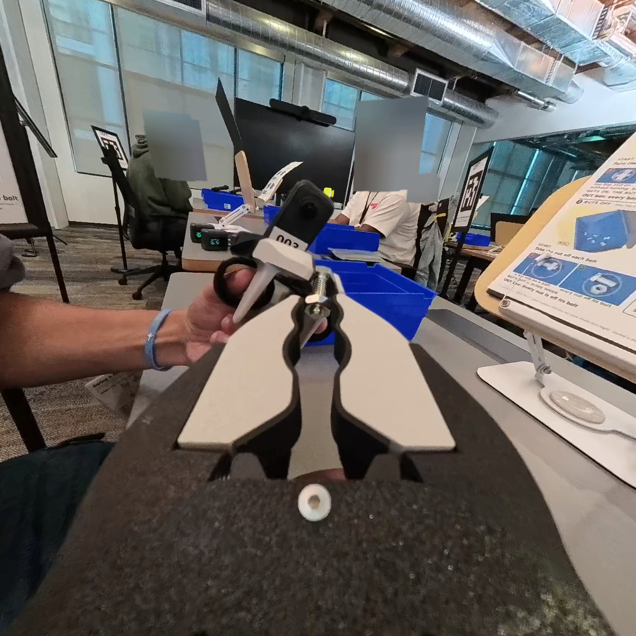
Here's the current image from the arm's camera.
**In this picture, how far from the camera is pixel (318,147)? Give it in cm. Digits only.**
371.8

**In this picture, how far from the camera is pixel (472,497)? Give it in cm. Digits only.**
5.4

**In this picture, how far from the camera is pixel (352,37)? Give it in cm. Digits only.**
400.5

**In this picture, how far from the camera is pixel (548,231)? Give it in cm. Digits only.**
38.9

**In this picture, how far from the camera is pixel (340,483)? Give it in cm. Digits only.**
5.2

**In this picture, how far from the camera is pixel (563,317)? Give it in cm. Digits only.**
32.7

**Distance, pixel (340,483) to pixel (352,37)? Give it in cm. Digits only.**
582.3

